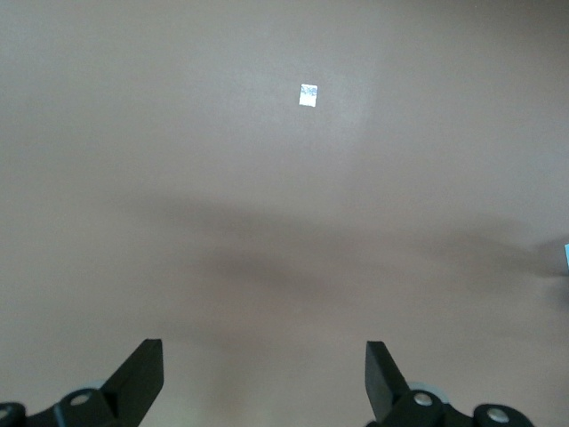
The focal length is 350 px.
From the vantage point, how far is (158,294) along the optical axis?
582 millimetres

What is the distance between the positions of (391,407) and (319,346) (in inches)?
20.47

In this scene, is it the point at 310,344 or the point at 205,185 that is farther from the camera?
the point at 310,344

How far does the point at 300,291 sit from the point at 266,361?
147mm

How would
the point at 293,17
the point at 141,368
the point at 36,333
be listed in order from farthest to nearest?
the point at 36,333
the point at 293,17
the point at 141,368

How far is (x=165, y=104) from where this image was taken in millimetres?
519

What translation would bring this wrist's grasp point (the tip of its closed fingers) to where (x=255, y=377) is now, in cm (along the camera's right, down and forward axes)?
(-4.7, 22.6, 45.4)

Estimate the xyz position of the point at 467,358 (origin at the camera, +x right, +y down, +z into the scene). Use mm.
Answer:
(324, 253, 615)

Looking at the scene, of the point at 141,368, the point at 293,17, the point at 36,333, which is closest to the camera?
the point at 141,368

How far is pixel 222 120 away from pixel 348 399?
538 mm

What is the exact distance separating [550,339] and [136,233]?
29.25 inches

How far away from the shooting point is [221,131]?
52.8 centimetres

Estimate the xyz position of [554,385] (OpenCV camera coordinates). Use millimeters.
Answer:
(491, 309, 629)

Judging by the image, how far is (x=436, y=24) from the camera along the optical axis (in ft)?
1.639

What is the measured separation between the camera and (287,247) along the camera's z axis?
56.8cm

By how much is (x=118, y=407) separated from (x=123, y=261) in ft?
1.652

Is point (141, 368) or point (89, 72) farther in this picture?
point (89, 72)

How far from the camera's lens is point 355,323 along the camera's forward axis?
0.598 meters

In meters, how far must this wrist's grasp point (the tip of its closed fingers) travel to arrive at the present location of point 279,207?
0.397

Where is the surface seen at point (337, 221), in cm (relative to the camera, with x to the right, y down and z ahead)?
(8.1, 0.6, 56.0)

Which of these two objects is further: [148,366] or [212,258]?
[212,258]

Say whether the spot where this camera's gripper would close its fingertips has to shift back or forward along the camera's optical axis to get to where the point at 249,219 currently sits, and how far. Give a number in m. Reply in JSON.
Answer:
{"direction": "forward", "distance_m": 0.393}

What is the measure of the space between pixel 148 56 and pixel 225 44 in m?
0.116

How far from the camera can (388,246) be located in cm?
57.0

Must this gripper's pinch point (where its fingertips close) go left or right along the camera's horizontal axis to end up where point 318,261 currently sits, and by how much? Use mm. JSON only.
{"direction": "right", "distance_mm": 63}

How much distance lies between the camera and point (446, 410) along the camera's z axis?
0.100 m

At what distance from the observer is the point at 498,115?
0.528m
